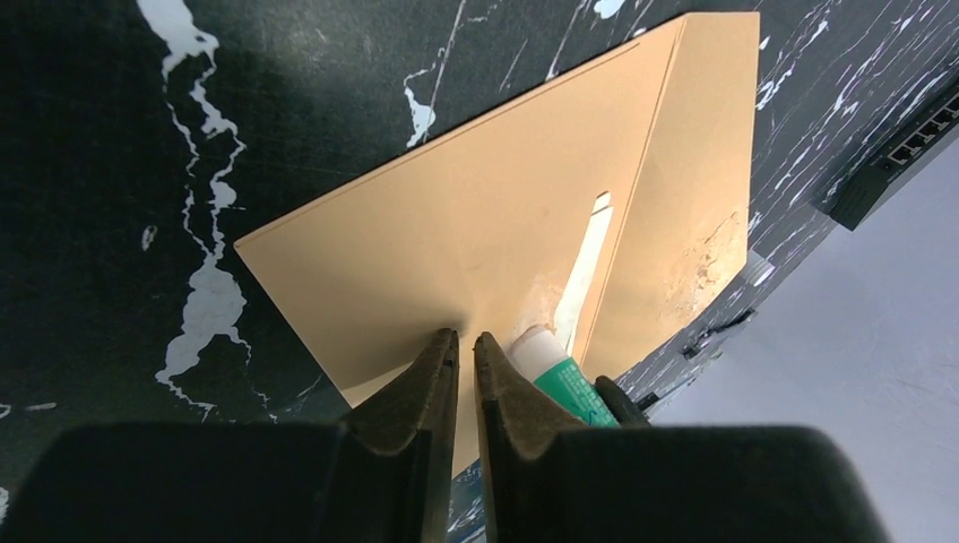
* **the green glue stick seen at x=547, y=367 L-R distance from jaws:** 3.0 centimetres to the right
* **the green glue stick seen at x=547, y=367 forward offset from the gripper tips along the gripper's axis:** 0.6 centimetres
